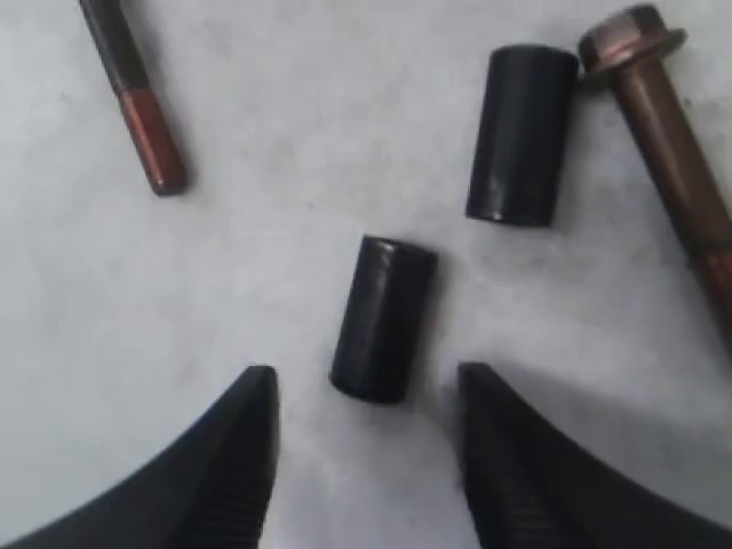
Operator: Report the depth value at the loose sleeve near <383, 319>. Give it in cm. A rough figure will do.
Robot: 12 cm
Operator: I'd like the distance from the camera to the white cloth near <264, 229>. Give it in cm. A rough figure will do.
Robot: 14 cm
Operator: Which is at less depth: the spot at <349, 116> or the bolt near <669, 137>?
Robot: the bolt near <669, 137>
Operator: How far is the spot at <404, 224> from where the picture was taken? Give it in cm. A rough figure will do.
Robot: 13 cm
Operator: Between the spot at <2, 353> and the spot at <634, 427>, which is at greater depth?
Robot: the spot at <2, 353>
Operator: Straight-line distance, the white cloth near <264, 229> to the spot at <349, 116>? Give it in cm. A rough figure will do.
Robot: 4 cm
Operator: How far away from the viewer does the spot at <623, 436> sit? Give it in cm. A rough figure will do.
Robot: 12 cm
